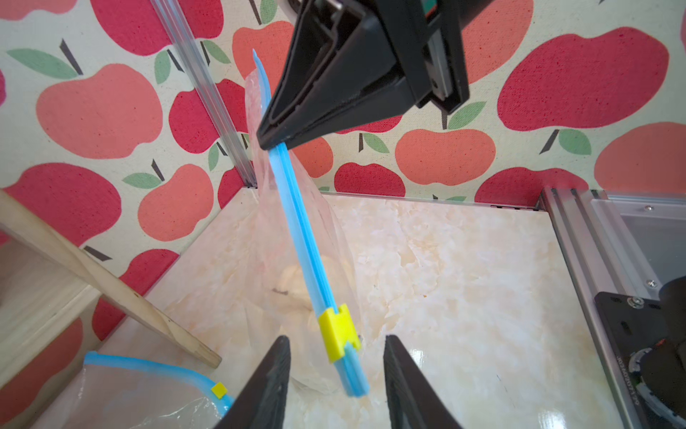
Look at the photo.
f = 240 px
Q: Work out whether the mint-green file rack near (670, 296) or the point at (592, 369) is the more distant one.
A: Can't see any mint-green file rack
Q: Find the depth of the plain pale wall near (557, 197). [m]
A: Not in the image
Q: What's the length of the vector from the point at (557, 72) to the point at (513, 216)? [m]
A: 0.219
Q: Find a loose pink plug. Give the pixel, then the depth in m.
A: Not in frame
Q: What's the distance to the point at (589, 241) from the camera position? [m]
A: 0.378
